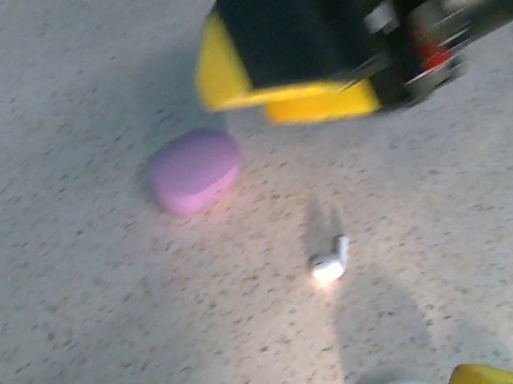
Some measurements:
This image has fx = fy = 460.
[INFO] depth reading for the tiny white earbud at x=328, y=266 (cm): 25.4
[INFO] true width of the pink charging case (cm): 5.9
